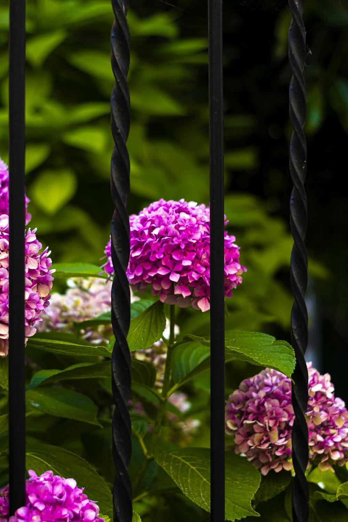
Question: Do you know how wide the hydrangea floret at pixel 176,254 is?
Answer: 14.4 cm.

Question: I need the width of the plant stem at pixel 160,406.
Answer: 0.8 cm.

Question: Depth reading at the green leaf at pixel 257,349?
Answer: 88.2 cm.

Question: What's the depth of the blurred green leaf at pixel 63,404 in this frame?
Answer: 97.5 cm.

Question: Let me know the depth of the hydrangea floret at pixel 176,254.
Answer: 94.1 cm.

